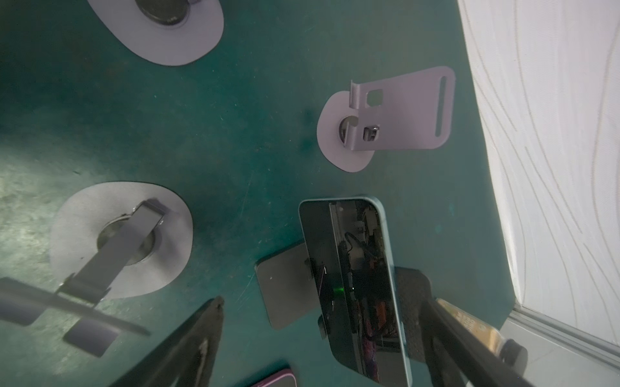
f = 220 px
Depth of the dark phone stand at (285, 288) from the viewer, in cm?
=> Looks like 21.8 cm.
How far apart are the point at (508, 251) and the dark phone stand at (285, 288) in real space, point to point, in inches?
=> It comes to 19.7 in.
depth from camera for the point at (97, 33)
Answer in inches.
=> The depth is 6.0 in.
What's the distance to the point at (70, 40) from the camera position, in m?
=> I'd estimate 0.145 m.
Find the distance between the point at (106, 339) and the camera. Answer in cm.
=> Approximately 12.2 cm.
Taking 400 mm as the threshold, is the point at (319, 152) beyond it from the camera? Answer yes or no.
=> No.
